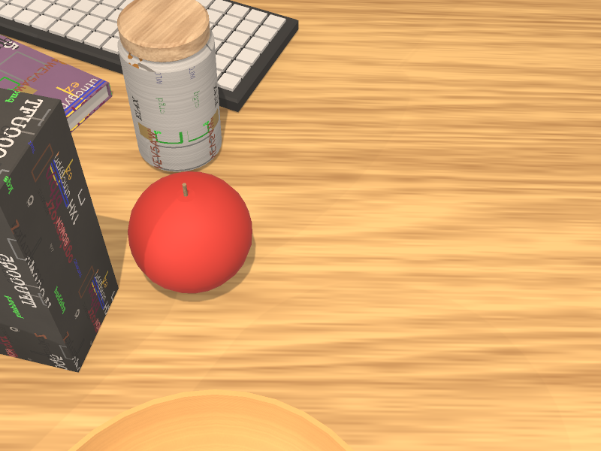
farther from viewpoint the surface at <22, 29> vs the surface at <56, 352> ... The surface at <22, 29>
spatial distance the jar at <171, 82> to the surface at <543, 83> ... 35cm
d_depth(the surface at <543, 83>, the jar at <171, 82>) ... 16cm
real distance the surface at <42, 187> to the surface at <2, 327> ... 12cm
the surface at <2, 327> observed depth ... 41cm
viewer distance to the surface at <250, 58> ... 61cm
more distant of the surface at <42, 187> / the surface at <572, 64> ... The surface at <572, 64>
